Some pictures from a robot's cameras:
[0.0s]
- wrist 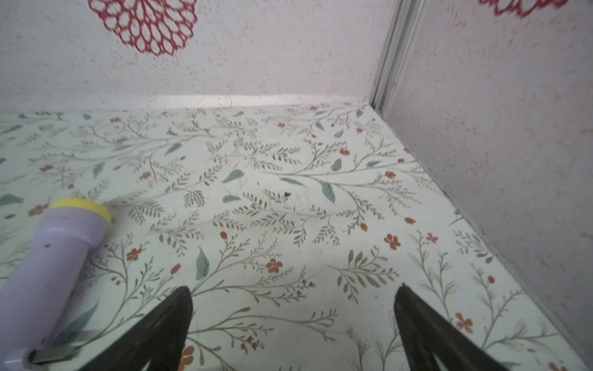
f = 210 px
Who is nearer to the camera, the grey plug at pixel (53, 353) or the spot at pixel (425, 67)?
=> That's the grey plug at pixel (53, 353).
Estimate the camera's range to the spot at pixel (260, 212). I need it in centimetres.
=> About 24.6 centimeters.
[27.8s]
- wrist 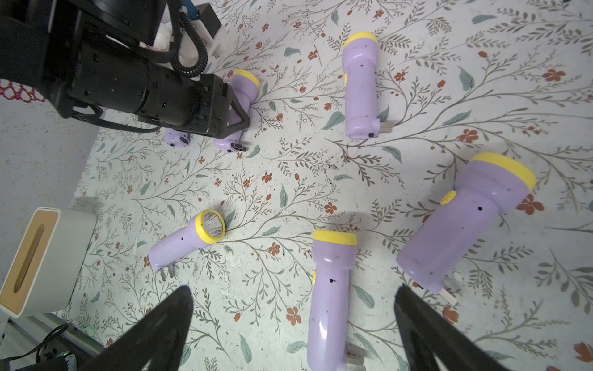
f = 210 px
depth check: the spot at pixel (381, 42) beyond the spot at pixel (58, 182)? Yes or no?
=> no
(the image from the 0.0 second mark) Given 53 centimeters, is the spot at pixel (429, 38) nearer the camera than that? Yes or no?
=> yes
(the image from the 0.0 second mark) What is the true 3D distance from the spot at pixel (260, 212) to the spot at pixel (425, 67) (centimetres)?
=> roughly 36.9 centimeters
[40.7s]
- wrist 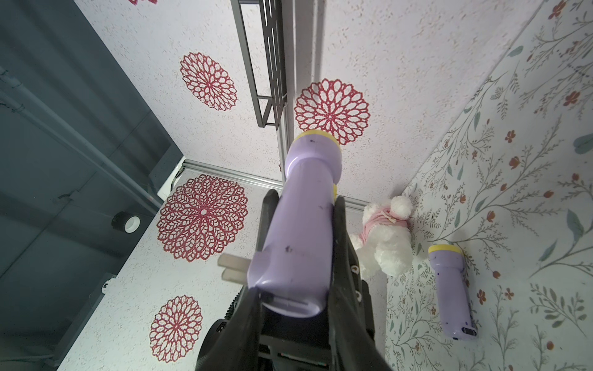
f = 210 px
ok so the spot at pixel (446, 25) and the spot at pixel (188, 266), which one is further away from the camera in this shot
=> The spot at pixel (188, 266), it's more distant.
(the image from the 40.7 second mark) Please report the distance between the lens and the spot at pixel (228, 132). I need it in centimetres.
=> I'd estimate 74.9 centimeters.
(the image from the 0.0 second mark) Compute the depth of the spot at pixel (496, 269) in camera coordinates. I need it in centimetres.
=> Around 20.5 centimeters.
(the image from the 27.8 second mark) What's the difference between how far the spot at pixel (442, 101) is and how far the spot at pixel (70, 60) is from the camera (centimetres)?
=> By about 8.6 centimeters.
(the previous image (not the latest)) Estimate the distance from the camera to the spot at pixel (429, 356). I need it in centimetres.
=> Close to 7.9 centimeters.
